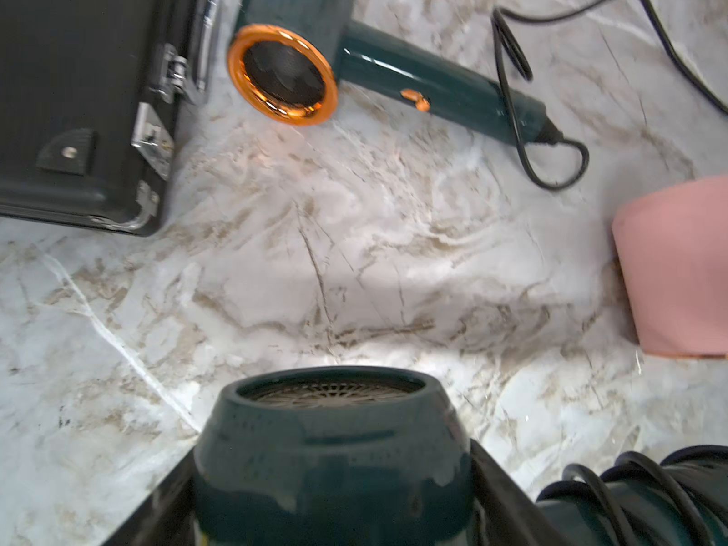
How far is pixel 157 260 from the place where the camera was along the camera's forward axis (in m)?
0.210

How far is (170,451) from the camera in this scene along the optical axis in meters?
0.194

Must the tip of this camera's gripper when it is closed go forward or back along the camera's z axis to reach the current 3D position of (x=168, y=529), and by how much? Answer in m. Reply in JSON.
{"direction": "back", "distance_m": 0.033}

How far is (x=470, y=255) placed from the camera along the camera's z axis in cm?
26.0

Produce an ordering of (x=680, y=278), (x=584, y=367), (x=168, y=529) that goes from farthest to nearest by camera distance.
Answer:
(x=584, y=367)
(x=680, y=278)
(x=168, y=529)

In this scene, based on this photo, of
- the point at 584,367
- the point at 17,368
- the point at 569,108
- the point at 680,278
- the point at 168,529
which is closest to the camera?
the point at 168,529

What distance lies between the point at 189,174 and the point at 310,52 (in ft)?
0.389

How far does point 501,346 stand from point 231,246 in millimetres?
223

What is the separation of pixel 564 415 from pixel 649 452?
79mm

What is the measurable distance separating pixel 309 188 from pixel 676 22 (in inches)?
15.62

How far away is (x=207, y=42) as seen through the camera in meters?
0.238

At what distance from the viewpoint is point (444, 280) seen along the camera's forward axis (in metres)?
0.252

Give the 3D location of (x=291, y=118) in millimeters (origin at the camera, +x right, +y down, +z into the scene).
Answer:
(-56, -111, 234)

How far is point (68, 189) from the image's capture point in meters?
0.150

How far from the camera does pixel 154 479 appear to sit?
190 mm

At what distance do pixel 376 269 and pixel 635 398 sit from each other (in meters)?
0.237

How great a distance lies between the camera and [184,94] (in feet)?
0.691

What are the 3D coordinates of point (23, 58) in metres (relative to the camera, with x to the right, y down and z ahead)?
(-0.185, -0.110, 0.154)

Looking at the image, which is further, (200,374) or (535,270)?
(535,270)

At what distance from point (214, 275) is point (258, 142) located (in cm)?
10.4

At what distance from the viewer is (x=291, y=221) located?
9.19 inches

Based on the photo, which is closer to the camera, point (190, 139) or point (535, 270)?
point (190, 139)

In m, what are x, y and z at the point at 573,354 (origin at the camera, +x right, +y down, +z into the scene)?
(0.169, 0.063, 0.265)

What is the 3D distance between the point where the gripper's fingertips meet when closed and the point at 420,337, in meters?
0.157

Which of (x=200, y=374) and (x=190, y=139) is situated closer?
(x=200, y=374)

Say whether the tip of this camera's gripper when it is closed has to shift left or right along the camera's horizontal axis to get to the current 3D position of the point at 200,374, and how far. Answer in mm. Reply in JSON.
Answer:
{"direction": "left", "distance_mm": 107}

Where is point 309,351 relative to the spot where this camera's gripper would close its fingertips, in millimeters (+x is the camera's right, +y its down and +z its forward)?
(-33, 1, 129)
